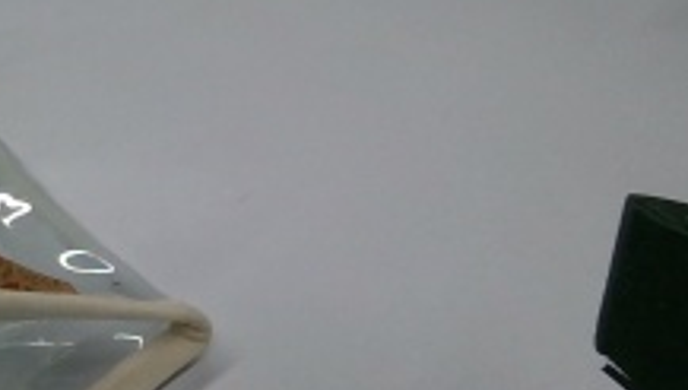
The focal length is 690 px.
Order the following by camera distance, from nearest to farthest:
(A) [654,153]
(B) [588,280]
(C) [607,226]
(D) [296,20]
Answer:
1. (B) [588,280]
2. (C) [607,226]
3. (A) [654,153]
4. (D) [296,20]

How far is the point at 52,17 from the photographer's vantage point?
0.301m

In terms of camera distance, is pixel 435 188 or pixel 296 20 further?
pixel 296 20

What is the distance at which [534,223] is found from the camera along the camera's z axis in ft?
0.735

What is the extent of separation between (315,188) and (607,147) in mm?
108

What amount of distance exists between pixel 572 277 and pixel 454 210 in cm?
3.9

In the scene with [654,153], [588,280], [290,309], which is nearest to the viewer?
[290,309]

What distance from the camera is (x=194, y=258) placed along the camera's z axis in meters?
0.191

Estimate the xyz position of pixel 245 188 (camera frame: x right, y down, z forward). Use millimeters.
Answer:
(-32, -2, 219)

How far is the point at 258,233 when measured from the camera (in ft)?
0.669

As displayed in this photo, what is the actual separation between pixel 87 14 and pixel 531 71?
0.197 meters

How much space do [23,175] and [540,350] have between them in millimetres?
161

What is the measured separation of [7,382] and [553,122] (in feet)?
0.689

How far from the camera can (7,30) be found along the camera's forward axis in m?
0.288

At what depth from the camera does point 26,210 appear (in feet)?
0.647

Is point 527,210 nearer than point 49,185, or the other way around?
point 49,185

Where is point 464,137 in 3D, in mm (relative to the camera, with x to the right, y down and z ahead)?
(41, -20, 258)

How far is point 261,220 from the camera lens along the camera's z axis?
0.208 meters

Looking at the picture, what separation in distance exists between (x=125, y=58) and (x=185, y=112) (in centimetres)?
4.9

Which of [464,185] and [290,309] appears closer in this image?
[290,309]

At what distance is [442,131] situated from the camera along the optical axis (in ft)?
0.853

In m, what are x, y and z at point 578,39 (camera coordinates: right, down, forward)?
(0.101, -0.069, 0.332)

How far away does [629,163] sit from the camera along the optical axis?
25.7 centimetres
